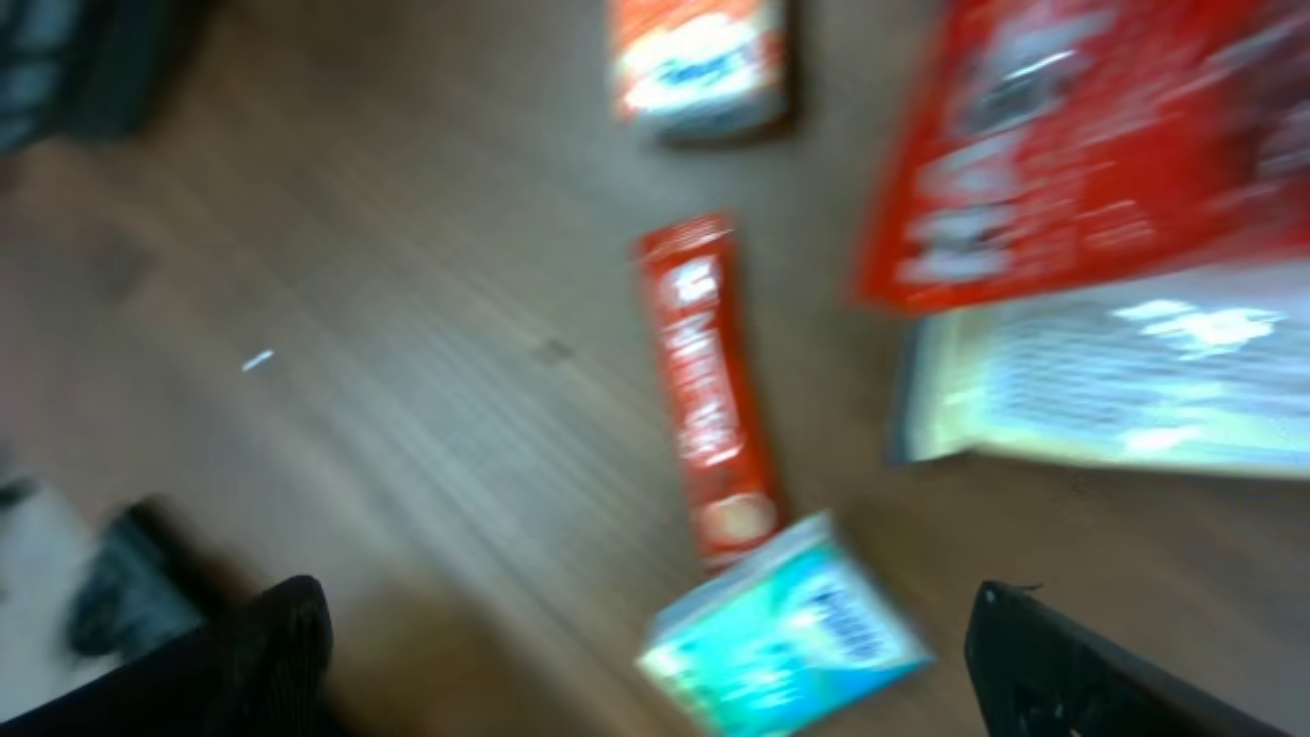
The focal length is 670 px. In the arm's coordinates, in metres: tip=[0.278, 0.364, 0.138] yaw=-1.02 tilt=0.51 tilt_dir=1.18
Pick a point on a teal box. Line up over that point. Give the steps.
Teal box: at (789, 635)
Spot straight below the gripper: (780, 458)
Offset right in the picture ≈ 0.009 m
Offset up in the picture ≈ -0.049 m
Picture right, in the arm's axes = (cos(yaw), sin(yaw)) = (cos(-1.02), sin(-1.02)) = (0.523, -0.852)
Picture up, in the arm's axes = (-sin(yaw), cos(yaw)) = (0.852, 0.523)
Move = offset right × picture right + offset up × picture up = 0.009 × (0.523, -0.852) + (-0.049) × (0.852, 0.523) = (-0.037, -0.033) m
Goal = tip + move = (0.278, 0.364) + (-0.037, -0.033) = (0.241, 0.331) m
Distance to move = √((-0.037)² + (-0.033)²) = 0.050 m
Lined up before moving (within 0.02 m)? 0.050 ≥ 0.02, so no
